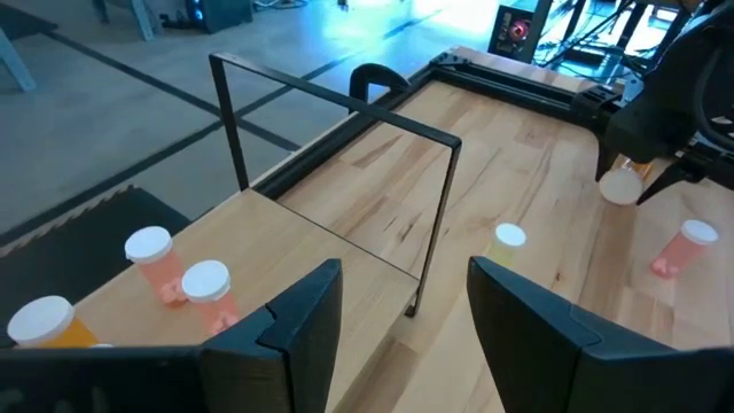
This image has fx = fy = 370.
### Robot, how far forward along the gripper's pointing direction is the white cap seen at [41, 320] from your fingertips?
~6.6 cm

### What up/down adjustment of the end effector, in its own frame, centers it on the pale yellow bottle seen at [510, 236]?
down 7.5 cm

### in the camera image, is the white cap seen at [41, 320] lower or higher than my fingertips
lower

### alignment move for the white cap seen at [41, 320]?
left 18.5 cm and down 6.7 cm

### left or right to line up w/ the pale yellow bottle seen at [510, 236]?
right

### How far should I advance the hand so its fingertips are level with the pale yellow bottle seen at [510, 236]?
~19.5 cm

